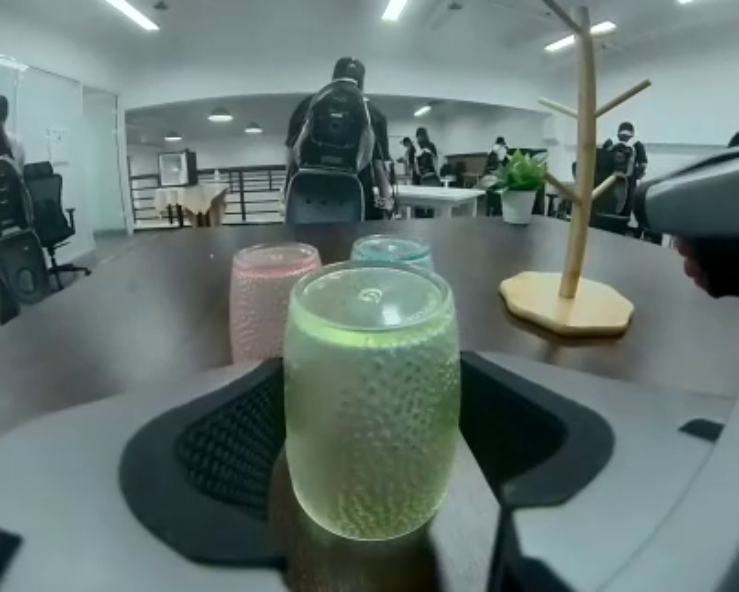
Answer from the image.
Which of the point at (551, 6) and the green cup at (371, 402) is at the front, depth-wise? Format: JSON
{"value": "green cup at (371, 402)"}
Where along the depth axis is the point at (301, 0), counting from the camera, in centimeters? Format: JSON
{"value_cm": 247.2}
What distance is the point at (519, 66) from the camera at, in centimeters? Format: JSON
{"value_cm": 379.7}
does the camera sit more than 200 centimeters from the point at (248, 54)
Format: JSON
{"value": true}
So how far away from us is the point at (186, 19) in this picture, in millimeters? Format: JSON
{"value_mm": 2399}
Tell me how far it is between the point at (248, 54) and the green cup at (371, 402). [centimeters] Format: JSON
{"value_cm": 511.4}
